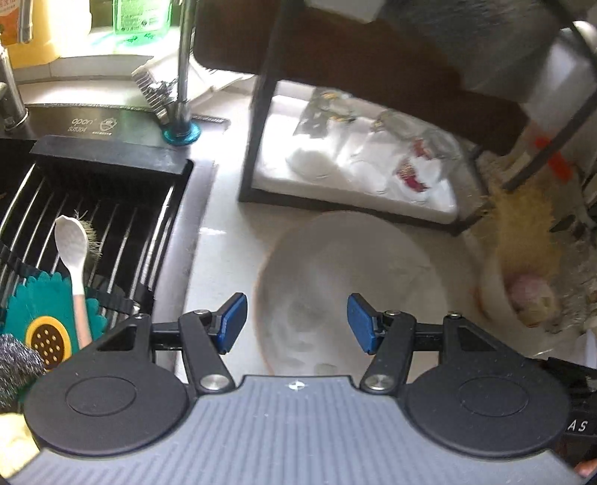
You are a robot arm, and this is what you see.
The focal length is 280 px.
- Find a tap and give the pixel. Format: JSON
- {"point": [183, 75]}
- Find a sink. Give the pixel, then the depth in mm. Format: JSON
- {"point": [130, 171], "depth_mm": 253}
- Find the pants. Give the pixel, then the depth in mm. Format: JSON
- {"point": null, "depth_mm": null}
